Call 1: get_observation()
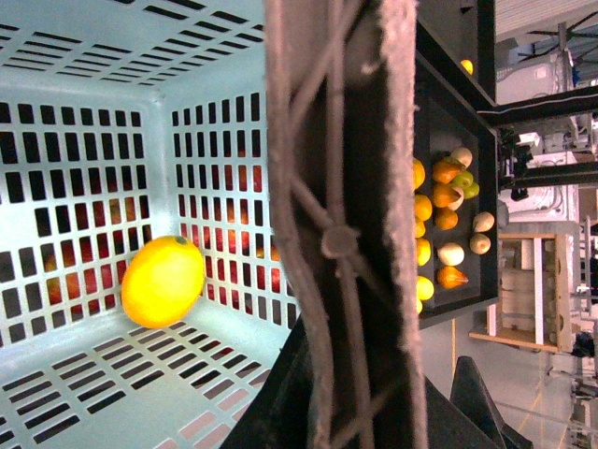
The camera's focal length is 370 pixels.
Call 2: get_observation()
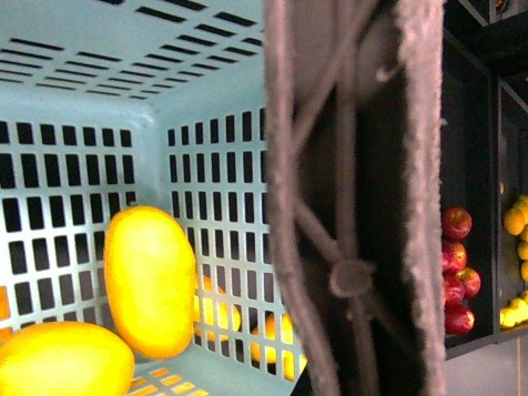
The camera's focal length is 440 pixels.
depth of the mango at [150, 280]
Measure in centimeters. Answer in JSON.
{"estimate_cm": 28}

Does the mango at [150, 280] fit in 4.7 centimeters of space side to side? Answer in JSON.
{"estimate": false}

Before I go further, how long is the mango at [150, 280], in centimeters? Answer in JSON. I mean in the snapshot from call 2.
{"estimate_cm": 10}

